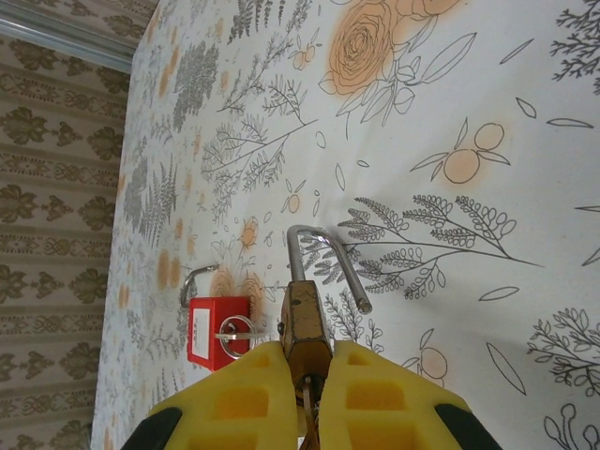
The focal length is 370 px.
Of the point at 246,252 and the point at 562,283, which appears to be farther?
the point at 246,252

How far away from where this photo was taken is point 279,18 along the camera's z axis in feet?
0.709

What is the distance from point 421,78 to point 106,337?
647mm

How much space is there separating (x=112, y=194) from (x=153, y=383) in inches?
19.61

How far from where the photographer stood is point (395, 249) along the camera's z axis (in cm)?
12.7

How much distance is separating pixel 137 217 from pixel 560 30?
0.493 meters

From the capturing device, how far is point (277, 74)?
211mm

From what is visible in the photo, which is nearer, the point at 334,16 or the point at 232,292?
the point at 334,16

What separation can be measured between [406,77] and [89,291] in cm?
74.8

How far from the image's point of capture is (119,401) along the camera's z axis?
46.9 cm

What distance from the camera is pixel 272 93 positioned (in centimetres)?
21.3

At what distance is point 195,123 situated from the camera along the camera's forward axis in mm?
327

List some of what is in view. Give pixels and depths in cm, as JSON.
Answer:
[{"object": "brass padlock", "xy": [306, 323], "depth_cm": 8.5}]

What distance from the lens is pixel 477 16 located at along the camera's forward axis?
11.0cm

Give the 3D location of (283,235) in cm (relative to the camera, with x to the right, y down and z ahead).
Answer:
(-1.0, 0.6, 18.7)

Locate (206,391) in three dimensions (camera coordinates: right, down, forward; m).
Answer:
(-0.018, 0.032, 0.069)

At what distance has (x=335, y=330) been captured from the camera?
0.148m

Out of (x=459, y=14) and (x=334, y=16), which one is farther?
(x=334, y=16)
